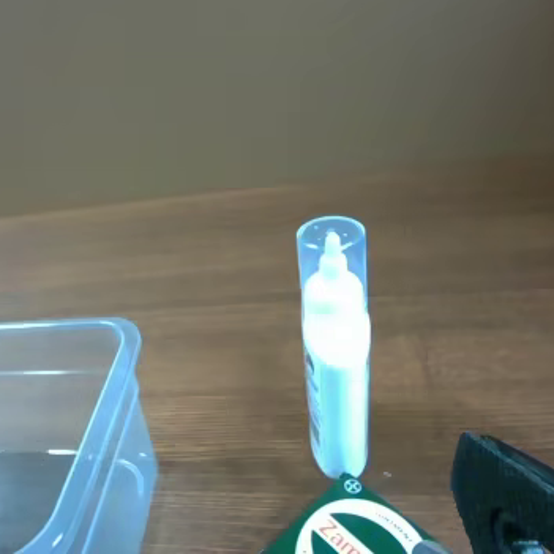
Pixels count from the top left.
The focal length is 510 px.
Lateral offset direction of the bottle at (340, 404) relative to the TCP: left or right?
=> right
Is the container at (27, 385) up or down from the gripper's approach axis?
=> down
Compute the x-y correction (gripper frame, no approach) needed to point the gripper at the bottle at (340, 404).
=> 5.4 cm right and 8.2 cm down
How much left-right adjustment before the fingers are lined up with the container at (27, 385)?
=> 11.4 cm left
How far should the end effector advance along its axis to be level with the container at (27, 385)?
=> 17.0 cm
